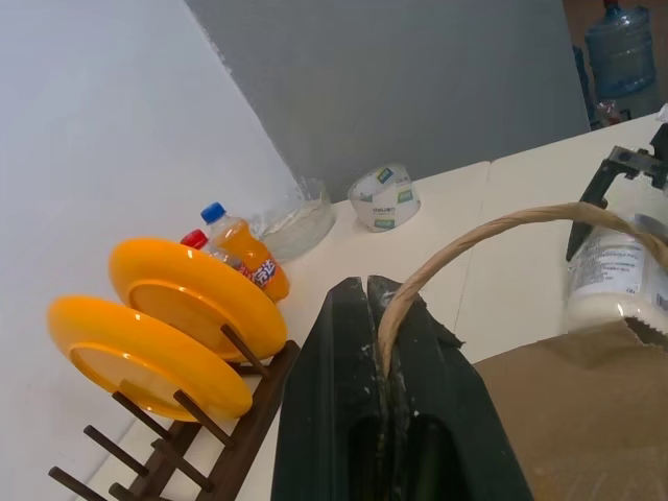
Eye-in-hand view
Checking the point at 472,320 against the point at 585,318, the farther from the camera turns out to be the point at 472,320.
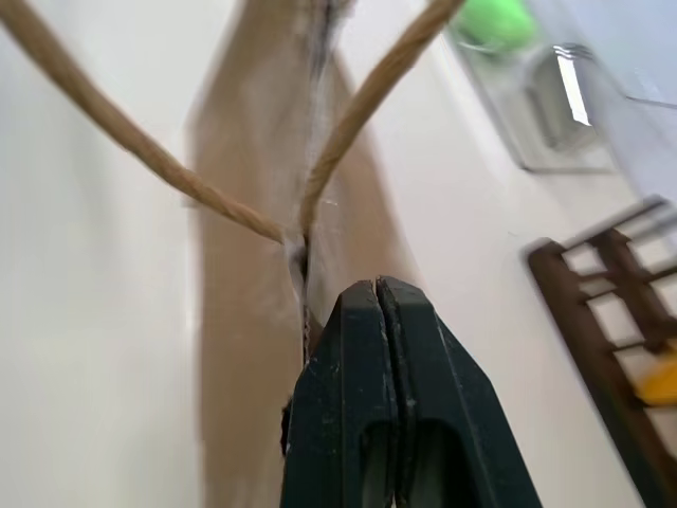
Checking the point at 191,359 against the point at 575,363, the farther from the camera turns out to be the point at 575,363.
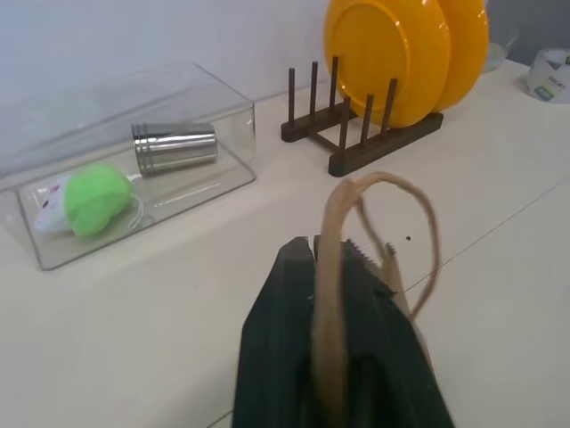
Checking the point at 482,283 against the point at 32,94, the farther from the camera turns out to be the point at 32,94.
